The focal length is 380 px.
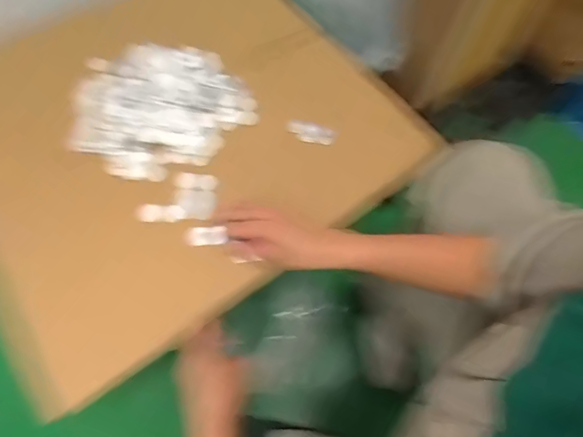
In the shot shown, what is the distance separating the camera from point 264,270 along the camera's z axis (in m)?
0.489

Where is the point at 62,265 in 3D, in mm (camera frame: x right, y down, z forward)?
(-285, 59, 478)

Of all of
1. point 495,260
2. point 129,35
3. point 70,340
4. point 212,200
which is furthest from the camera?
point 129,35

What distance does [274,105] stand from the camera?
666 millimetres

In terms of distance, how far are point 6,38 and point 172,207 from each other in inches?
20.41

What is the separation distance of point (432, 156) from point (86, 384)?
0.555 metres

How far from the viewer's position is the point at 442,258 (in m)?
0.420

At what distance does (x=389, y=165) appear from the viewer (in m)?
0.645

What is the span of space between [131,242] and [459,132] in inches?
38.28

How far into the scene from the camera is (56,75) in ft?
2.459

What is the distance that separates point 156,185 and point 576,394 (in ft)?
1.640

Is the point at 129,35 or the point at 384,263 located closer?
the point at 384,263

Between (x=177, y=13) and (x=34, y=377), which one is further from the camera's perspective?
(x=177, y=13)

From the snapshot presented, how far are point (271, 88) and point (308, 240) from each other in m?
0.302

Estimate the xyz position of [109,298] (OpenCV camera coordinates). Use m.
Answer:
(-0.221, 0.098, 0.467)

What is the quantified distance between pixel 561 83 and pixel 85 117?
105.9 cm

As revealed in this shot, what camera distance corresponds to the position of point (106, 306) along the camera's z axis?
463 mm

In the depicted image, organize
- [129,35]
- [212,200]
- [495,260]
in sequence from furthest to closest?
[129,35], [212,200], [495,260]

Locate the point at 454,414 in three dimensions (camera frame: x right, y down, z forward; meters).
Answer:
(0.126, 0.152, 0.297)

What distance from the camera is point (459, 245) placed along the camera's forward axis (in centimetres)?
42.1

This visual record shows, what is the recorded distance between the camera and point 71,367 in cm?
42.7

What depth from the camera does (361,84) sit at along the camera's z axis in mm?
615
